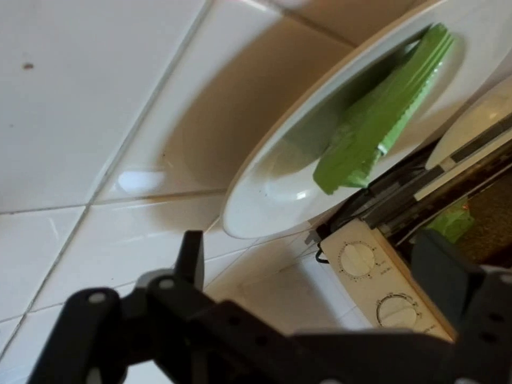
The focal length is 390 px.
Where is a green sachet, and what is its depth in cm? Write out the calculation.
Location: (376, 118)
Edge pixels: (364, 96), (406, 123)
Size in pixels = sqrt((406 - 364)^2 + (123 - 96)^2) = 50 px
True size ≈ 2.4 cm
Depth = focal length * true size / size in pixels = 390 * 2.4 / 50 = 18.7 cm
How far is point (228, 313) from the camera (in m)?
0.094
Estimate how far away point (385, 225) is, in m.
0.471
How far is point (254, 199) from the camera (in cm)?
23.9
